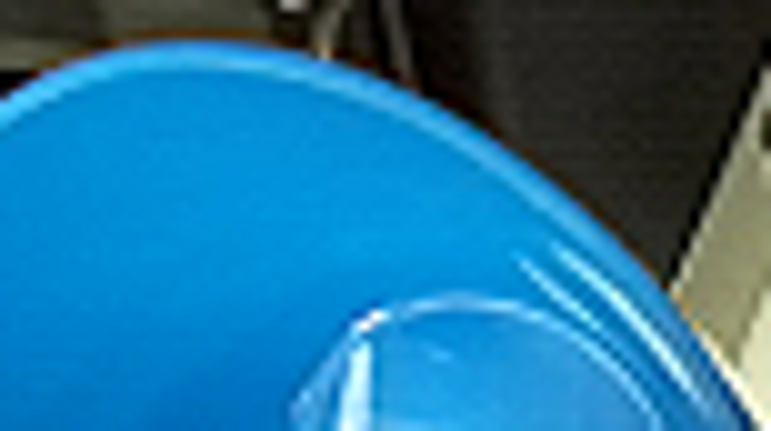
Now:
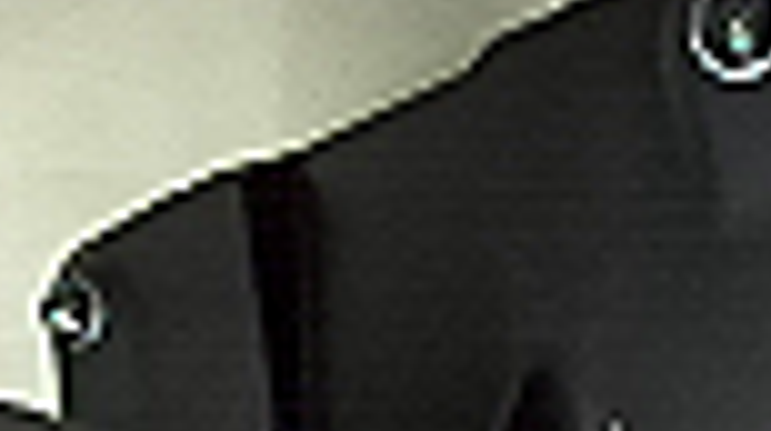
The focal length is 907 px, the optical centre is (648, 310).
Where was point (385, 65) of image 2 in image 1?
out of view
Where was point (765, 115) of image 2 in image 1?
out of view
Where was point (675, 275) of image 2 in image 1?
out of view
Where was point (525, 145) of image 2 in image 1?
out of view
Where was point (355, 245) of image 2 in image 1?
out of view
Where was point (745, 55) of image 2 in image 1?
out of view
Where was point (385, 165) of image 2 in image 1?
out of view
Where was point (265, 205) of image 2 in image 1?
out of view
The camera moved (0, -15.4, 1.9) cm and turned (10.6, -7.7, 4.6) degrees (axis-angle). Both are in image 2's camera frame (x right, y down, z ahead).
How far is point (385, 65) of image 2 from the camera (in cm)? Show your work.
Same point in image 1: out of view, so can't triangulate
Depth by eye ≈ 89.1 cm
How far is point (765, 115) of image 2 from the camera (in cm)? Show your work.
Same point in image 1: out of view, so can't triangulate
Depth by eye ≈ 44.3 cm
